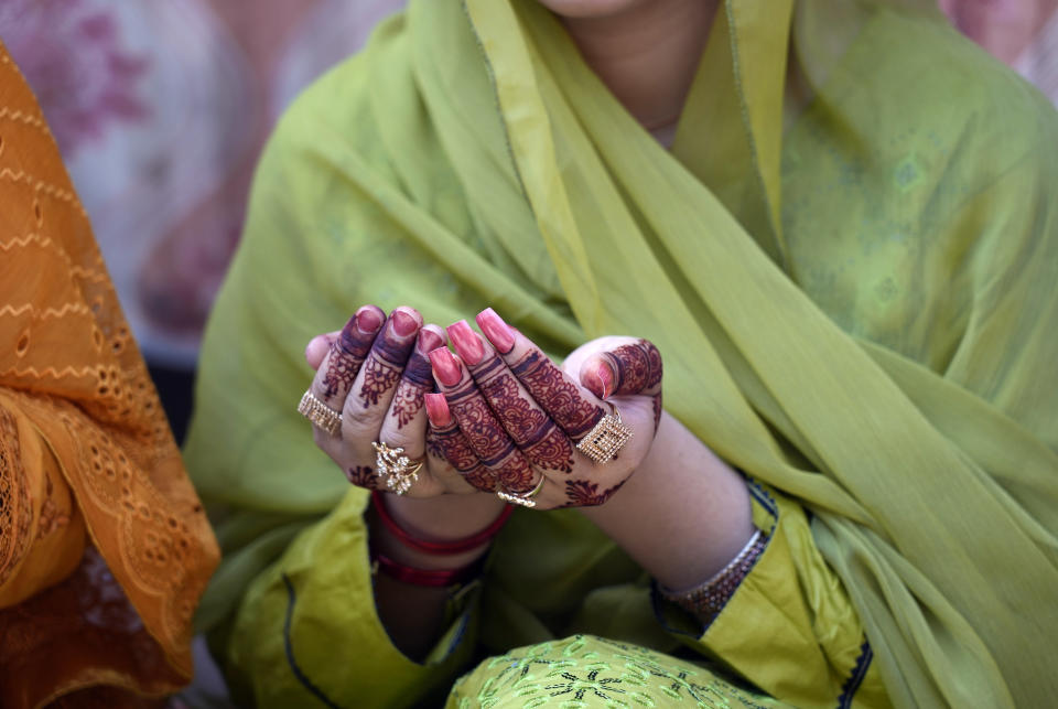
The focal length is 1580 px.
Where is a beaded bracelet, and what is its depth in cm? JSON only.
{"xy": [438, 545], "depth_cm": 78.7}
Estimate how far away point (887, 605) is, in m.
0.74
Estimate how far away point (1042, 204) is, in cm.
79.1
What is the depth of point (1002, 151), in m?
0.80
